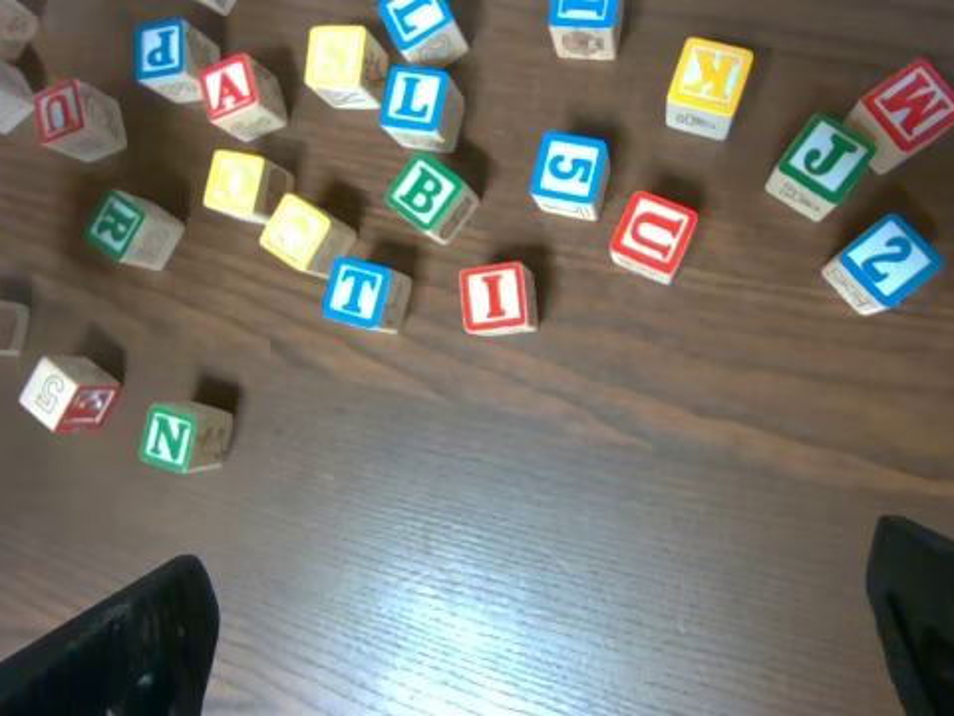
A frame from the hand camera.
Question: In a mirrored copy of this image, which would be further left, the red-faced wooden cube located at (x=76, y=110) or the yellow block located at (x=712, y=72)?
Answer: the yellow block

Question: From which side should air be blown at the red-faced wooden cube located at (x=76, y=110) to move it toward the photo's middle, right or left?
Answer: left

